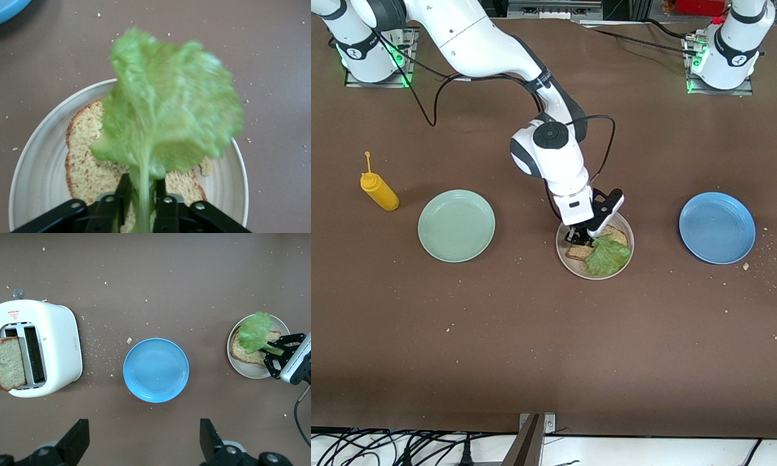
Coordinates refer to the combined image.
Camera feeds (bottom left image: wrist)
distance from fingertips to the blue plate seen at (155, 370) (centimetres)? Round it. 42 centimetres
